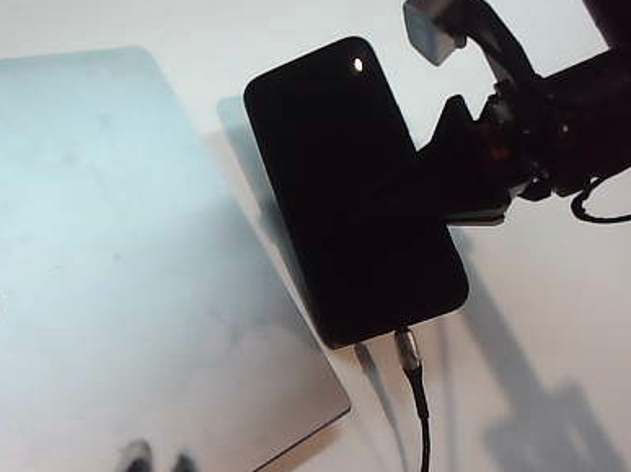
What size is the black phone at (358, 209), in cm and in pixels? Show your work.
Physical size: about 15.9 cm
Endpoints: (304, 56), (400, 328)
Size in the image = sqrt((400 - 304)^2 + (328 - 56)^2) = 288 px
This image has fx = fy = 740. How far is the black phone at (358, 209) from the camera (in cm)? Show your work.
Distance from the camera = focal length * physical size / size in the image = 740 * 15.9 / 288 = 40.9 cm
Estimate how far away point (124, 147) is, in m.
0.38
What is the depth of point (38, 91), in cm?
37.0
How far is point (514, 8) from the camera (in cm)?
74.7
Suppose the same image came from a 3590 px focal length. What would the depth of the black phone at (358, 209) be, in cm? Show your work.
Distance from the camera = focal length * physical size / size in the image = 3590 * 15.9 / 288 = 198.2 cm
